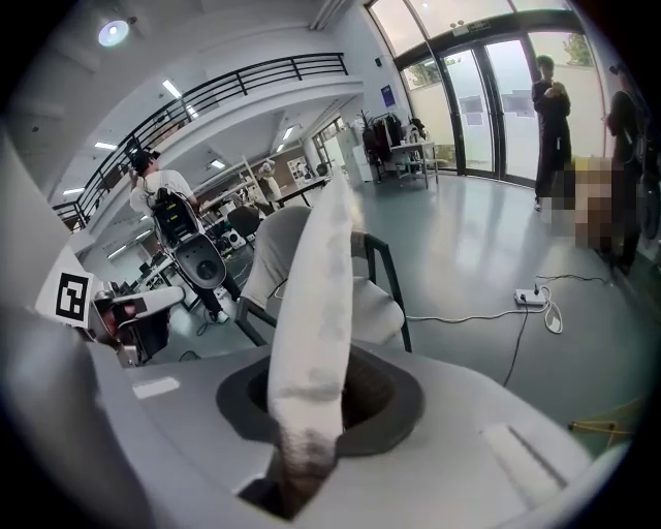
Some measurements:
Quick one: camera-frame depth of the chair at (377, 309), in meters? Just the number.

0.5

